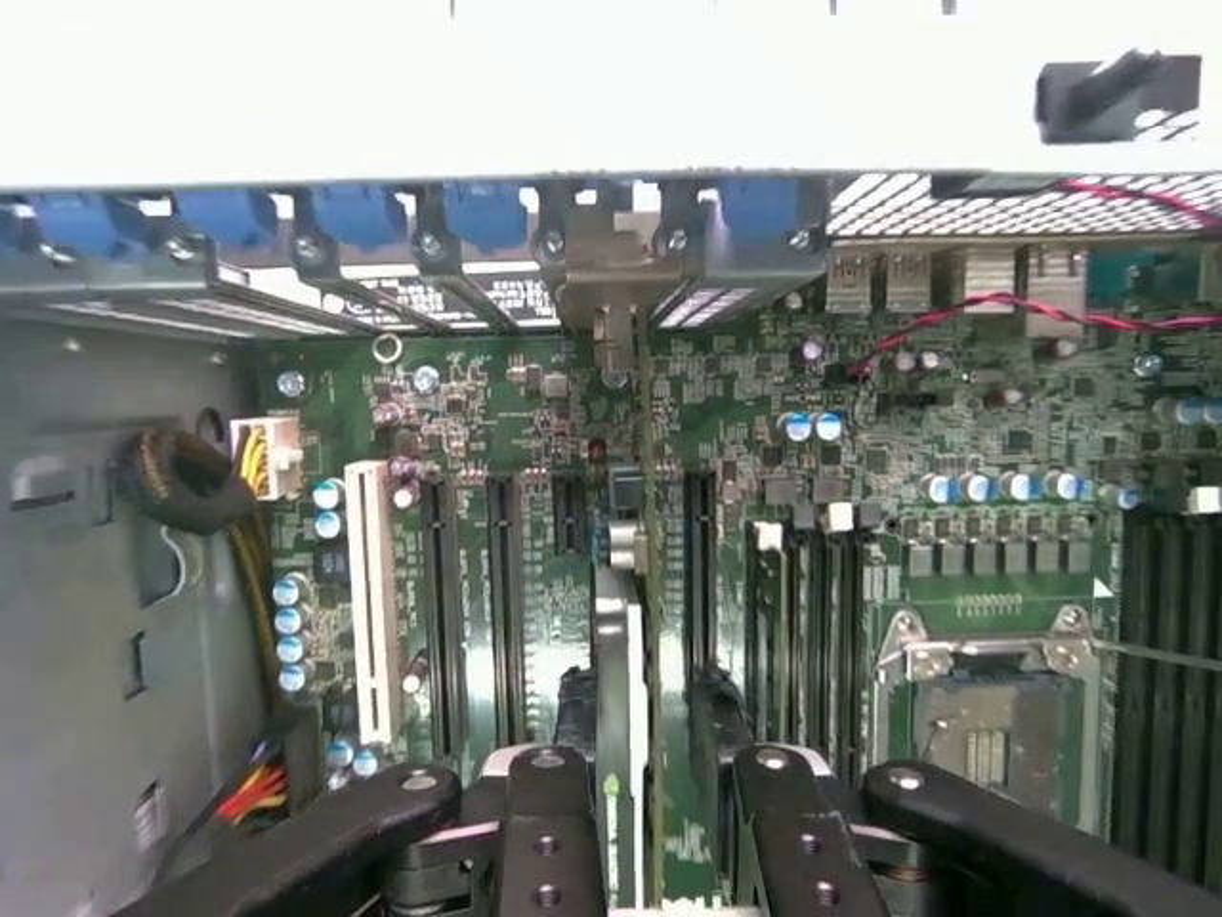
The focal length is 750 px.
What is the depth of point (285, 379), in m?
0.23
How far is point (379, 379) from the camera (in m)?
0.23
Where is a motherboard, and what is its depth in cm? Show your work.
Pixel: (902, 520)
Edges: (278, 593), (1209, 560)
Size in the image = √((1209 − 278)² + (593 − 560)²) = 932 px
Physical size ≈ 29.8 cm
Depth = focal length × physical size / size in the image = 750 × 29.8 / 932 = 24.0 cm
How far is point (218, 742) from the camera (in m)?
0.21
